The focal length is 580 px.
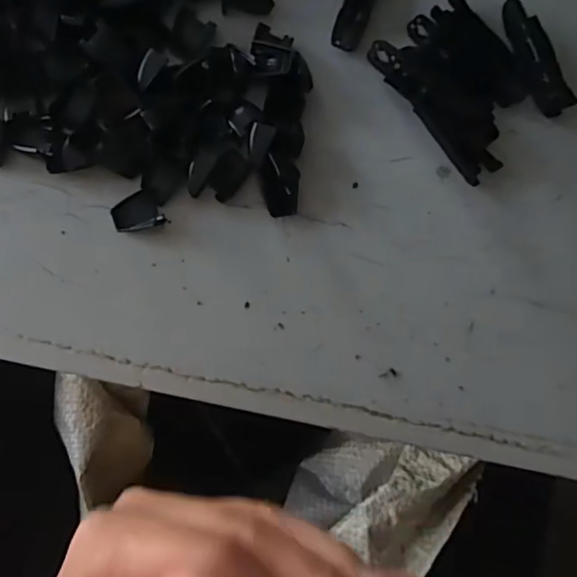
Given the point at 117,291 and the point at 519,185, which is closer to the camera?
the point at 117,291

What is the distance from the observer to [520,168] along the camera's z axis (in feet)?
0.976

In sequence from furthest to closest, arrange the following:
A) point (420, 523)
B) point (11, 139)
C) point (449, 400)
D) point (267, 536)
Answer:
point (420, 523) → point (449, 400) → point (11, 139) → point (267, 536)

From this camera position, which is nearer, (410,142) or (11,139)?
(11,139)

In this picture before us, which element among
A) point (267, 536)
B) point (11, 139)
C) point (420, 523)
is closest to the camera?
point (267, 536)

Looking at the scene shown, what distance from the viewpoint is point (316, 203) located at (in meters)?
0.285

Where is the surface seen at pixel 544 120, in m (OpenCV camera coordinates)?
(0.132, -0.087, 0.300)

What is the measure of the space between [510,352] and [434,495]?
4.78 inches

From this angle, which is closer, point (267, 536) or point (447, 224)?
point (267, 536)

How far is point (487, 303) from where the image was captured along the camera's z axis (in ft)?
0.966

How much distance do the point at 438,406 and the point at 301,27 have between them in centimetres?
20.1

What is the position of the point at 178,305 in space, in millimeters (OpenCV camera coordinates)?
(-53, 7, 275)

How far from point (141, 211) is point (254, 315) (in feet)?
0.243

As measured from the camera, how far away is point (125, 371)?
0.890ft

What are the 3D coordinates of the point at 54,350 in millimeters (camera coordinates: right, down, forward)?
(-110, 28, 268)

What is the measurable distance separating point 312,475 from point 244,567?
293 mm

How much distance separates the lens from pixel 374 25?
28.6 cm

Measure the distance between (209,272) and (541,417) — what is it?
0.177m

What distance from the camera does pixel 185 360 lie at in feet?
0.903

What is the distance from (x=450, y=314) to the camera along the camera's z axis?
292 mm

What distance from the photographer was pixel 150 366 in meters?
0.273

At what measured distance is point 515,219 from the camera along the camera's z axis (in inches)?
11.78

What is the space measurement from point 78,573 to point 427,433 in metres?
0.176
